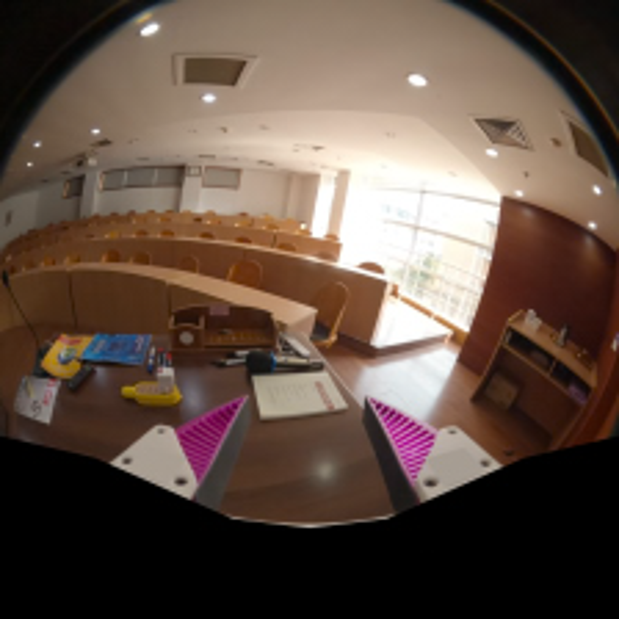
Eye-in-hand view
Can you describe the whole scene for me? This is a lecture hall seen from a desk at the front, with curved rows of wooden desks and chairs stretching toward the back. Books, a yellow bottle, a wooden organizer and other small items sit on the desk, and two gripper fingers with magenta ribbing reach in from below. Bright daylight comes through large windows on the right.
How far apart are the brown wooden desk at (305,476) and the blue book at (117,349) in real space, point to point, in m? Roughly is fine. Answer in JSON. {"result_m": 0.8}
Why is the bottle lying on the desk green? The bottle on the desk is yellow, not green.
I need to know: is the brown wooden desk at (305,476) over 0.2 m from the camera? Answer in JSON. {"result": true}
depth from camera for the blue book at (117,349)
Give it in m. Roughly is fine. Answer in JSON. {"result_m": 0.7}
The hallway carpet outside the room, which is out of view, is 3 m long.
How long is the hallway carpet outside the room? The hallway carpet is 3 m long.
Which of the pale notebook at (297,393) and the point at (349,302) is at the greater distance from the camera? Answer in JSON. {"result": "point at (349,302)"}
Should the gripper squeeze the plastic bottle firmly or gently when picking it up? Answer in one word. Gently
